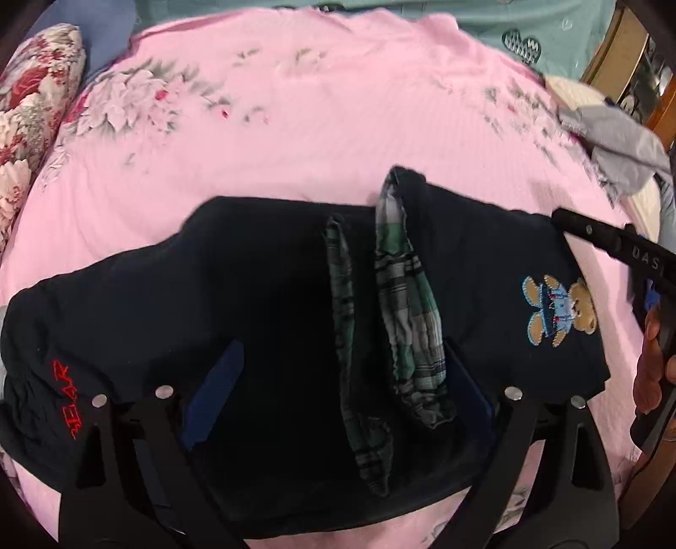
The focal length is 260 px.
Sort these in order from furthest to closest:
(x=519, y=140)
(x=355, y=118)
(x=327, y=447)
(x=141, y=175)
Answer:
(x=519, y=140)
(x=355, y=118)
(x=141, y=175)
(x=327, y=447)

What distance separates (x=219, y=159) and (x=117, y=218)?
0.089m

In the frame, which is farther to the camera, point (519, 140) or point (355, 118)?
point (519, 140)

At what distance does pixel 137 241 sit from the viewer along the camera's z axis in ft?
0.430

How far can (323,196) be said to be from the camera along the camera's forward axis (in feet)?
0.527

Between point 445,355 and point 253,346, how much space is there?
0.081 metres

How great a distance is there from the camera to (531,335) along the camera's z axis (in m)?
0.115

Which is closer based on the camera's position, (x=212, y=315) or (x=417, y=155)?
(x=212, y=315)

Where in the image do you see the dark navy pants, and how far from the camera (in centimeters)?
(262, 304), 11.0 centimeters

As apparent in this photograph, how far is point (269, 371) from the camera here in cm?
10.5

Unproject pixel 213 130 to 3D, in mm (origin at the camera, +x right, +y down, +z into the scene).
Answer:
(-100, -112, 171)

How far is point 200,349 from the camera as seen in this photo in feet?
0.325

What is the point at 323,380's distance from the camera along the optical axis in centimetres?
10.5

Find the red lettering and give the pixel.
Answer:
(71, 393)

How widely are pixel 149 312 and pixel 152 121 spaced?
0.189 metres

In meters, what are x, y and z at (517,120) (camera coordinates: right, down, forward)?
(0.258, -0.213, 0.260)

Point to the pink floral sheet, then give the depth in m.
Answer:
(321, 126), 0.186 m

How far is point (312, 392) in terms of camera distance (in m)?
0.103

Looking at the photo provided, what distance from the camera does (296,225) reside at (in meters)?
0.119

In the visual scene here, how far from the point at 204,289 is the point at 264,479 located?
93mm
